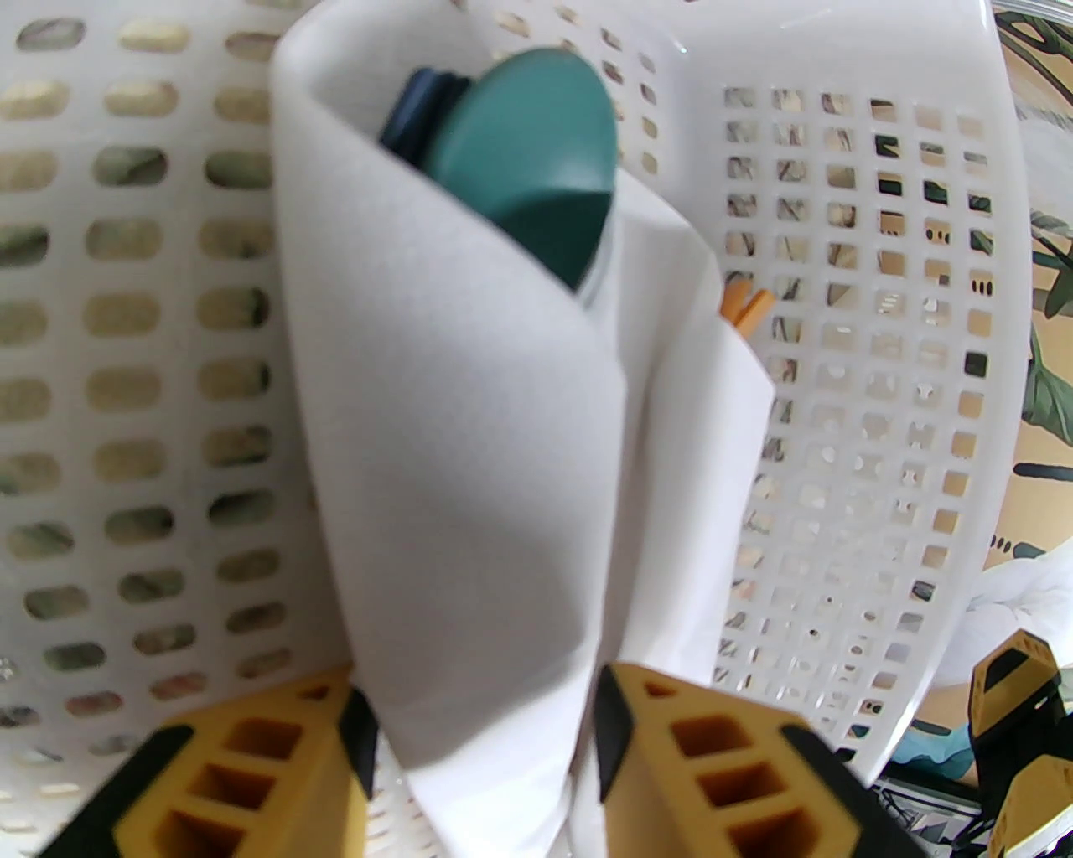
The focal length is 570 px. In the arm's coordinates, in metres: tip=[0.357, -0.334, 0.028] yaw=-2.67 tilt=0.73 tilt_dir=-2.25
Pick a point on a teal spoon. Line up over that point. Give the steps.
Teal spoon: at (536, 158)
Where the gripper would land: (457, 669)
Gap right in the picture ≈ -0.004 m
Gap up in the picture ≈ 0.080 m
Picture right, in the arm's axes = (cos(yaw), sin(yaw)) = (cos(-2.67), sin(-2.67)) = (-0.891, -0.454)
Picture up, in the arm's axes = (-sin(yaw), cos(yaw)) = (0.454, -0.891)
Move = gap right × picture right + gap up × picture up = -0.004 × (-0.891, -0.454) + 0.080 × (0.454, -0.891) = (0.040, -0.069) m
Goal = tip + move = (0.357, -0.334) + (0.040, -0.069) = (0.397, -0.403) m
Length of the move = √(0.040² + (-0.069)²) = 0.080 m
Already lined up (within 0.02 m)? 0.080 ≥ 0.02, so no
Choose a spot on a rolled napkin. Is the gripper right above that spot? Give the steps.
Rolled napkin: at (452, 436)
Where the gripper would land: (457, 669)
Gap right in the picture ≈ -0.016 m
Gap up in the picture ≈ 0.048 m
Picture right, in the arm's axes = (cos(yaw), sin(yaw)) = (cos(-2.67), sin(-2.67)) = (-0.891, -0.454)
Picture up, in the arm's axes = (-sin(yaw), cos(yaw)) = (0.454, -0.891)
Move = gap right × picture right + gap up × picture up = -0.016 × (-0.891, -0.454) + 0.048 × (0.454, -0.891) = (0.036, -0.036) m
Goal = tip + move = (0.357, -0.334) + (0.036, -0.036) = (0.393, -0.370) m
Length of the move = √(0.036² + (-0.036)²) = 0.051 m
Lined up (within 0.02 m)? 0.051 ≥ 0.02, so no
